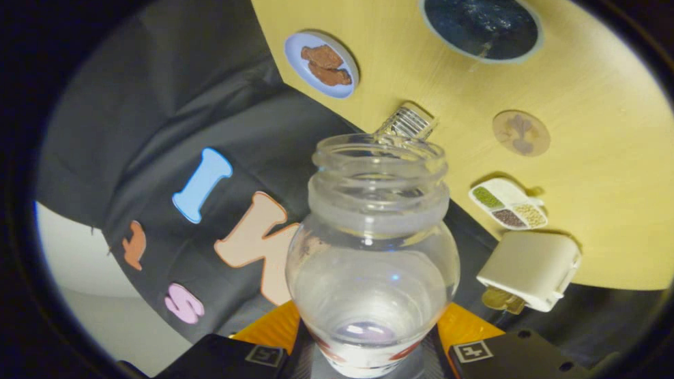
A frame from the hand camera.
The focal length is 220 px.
Query: distance camera the spot at (215, 322)
A rough figure will do.
Result: 642 mm
Query: Which one's nearer, the spot at (499, 215) or the spot at (430, 58)?
Result: The spot at (430, 58)
Query: Can you tell how far the spot at (277, 182) is from the camera? A rough figure will do.
Result: 691 mm
Query: Find the depth of the spot at (348, 187). A rough figure will do.
Result: 66 mm
Query: For the spot at (353, 98) and the spot at (394, 183), how much farther from the camera is the first? A rough figure will do.
Result: 400 mm
Query: Find the real distance, not the image one, between the spot at (499, 215) and the spot at (353, 98). A rough figure will do.
Result: 435 mm
